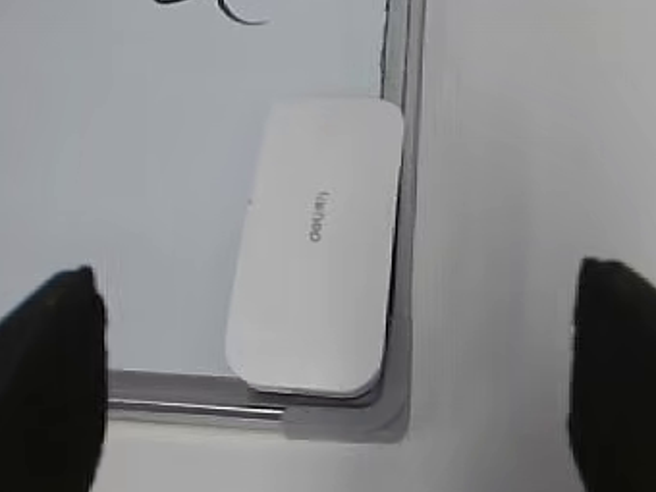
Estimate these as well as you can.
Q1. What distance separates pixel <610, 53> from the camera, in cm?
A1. Pixel <610, 53> sits about 44.9 centimeters away.

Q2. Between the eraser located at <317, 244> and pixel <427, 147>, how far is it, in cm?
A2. Close to 8.7 centimeters.

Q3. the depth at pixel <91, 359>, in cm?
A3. Estimated at 11.5 centimeters.

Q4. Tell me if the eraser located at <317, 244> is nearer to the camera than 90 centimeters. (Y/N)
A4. Y.

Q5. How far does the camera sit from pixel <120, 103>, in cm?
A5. Looks like 45.4 centimeters.

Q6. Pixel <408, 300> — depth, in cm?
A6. About 40.4 centimeters.

